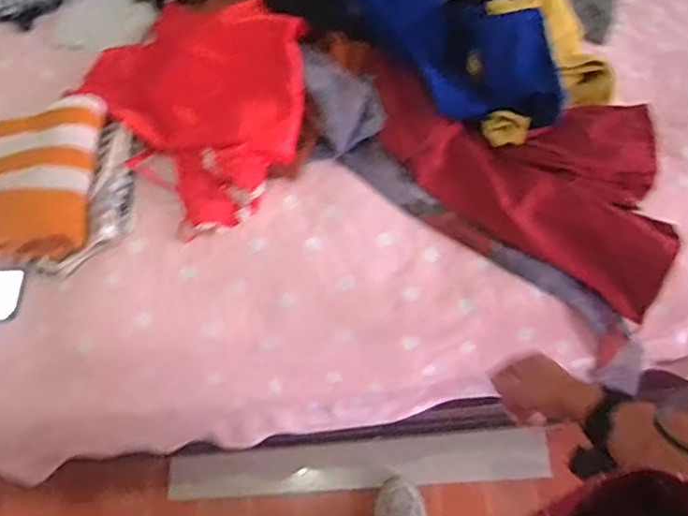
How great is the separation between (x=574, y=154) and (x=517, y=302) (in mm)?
241

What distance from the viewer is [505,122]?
94.6 cm

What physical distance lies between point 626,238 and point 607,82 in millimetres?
300

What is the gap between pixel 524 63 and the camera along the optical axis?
92.2 centimetres

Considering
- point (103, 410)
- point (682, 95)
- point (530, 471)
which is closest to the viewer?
point (103, 410)

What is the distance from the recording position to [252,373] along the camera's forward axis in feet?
2.966

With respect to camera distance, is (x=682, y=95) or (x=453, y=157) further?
(x=682, y=95)

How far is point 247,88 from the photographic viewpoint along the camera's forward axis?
3.066 ft

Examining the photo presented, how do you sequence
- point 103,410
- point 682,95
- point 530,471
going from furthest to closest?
point 530,471
point 682,95
point 103,410

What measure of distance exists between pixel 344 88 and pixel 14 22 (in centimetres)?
66.5

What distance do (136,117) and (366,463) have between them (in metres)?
0.832

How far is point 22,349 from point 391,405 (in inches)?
21.58

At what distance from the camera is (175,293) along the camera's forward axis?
0.897 m

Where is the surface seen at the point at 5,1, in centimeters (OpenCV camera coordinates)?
(-62.1, -47.1, 116.1)

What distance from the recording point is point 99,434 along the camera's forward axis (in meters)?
0.954

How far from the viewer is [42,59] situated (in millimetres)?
1114

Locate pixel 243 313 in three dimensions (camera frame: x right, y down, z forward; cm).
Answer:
(-14.4, 8.0, 90.4)

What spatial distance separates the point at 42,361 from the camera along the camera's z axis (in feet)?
2.886

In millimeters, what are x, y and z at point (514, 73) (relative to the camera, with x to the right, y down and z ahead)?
(258, -279, 927)

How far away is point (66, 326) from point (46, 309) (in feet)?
0.152

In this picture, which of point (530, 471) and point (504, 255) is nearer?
point (504, 255)

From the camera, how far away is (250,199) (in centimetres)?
94.0
